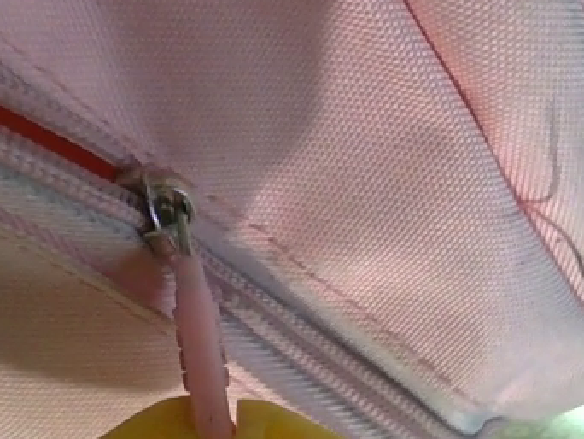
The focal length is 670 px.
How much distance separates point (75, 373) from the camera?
0.104 metres

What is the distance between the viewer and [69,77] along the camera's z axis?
0.091 m

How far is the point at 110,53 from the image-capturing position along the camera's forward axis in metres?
0.093

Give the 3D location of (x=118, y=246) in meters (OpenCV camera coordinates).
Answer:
(-0.026, 0.004, 0.098)

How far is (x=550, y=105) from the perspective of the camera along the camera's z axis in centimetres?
10.5

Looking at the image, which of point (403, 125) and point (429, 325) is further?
point (429, 325)

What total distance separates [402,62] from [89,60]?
0.045 meters

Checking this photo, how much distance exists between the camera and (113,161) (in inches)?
3.84

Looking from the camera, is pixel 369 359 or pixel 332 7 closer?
pixel 332 7

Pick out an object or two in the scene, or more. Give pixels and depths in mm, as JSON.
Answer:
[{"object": "metal slider", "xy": [164, 210], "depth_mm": 99}]

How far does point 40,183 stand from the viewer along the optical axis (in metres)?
0.090

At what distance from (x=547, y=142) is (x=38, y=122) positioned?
3.05 inches

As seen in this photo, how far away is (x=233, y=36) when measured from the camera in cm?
9.3

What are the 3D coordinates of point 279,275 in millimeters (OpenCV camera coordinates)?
(-2, 9, 111)

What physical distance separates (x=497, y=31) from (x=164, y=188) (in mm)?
53

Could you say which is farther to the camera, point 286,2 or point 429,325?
point 429,325

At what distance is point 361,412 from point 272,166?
49mm

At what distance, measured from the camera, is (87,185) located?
0.094 metres
